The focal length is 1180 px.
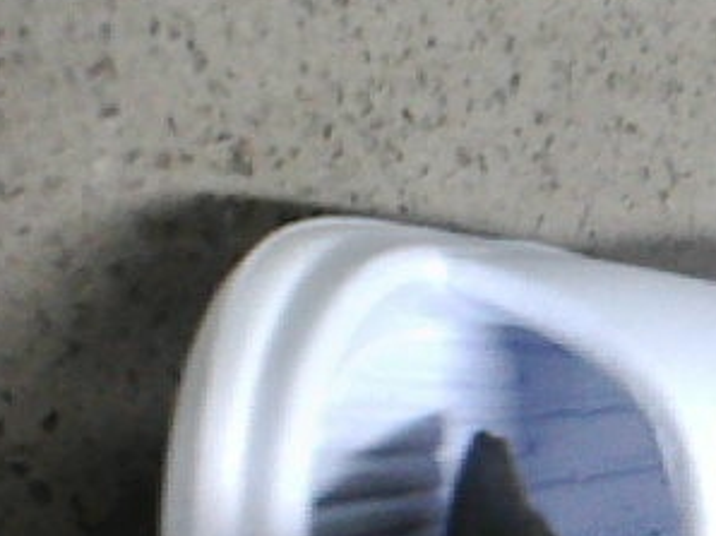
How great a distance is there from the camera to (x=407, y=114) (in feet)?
0.524

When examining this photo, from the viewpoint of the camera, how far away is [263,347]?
4.55 inches

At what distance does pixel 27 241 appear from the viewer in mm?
123

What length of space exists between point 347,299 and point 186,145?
3.0 cm

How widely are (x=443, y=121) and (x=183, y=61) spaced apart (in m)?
0.042

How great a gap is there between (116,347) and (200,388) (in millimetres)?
21

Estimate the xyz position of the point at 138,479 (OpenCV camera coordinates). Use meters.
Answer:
(-0.024, 0.023, 0.130)

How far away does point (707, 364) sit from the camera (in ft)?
0.481

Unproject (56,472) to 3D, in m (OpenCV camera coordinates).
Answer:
(-0.032, 0.022, 0.124)

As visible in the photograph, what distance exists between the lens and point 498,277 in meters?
0.139

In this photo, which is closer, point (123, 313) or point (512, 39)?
point (123, 313)

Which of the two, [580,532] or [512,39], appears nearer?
[580,532]

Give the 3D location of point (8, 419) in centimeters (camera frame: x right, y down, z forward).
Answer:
(-3.6, 1.6, 12.1)

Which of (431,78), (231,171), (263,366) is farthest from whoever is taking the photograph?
(431,78)

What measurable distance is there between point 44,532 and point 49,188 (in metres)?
0.036

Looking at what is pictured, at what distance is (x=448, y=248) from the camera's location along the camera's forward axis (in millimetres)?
143

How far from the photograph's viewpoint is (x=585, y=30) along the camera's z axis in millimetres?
185

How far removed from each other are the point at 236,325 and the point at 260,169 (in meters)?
0.032

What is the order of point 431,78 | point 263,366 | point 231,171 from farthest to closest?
point 431,78 → point 231,171 → point 263,366

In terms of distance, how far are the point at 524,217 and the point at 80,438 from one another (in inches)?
3.03

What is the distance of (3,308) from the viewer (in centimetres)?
12.1

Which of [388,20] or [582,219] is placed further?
[582,219]

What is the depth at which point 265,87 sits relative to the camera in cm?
14.5
